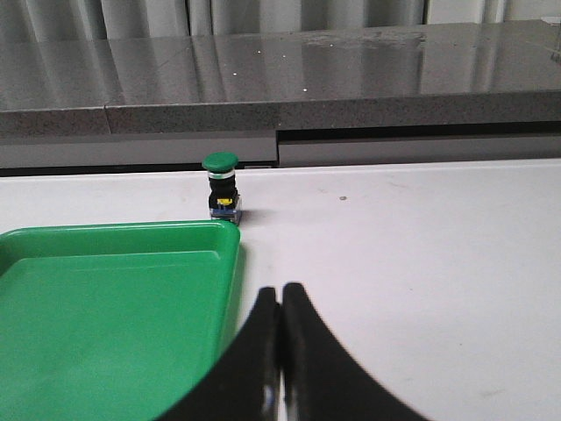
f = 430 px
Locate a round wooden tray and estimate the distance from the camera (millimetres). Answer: I can't see the round wooden tray here.
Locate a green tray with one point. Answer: column 106, row 307
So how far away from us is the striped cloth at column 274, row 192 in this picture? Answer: I don't see the striped cloth anywhere in the frame.
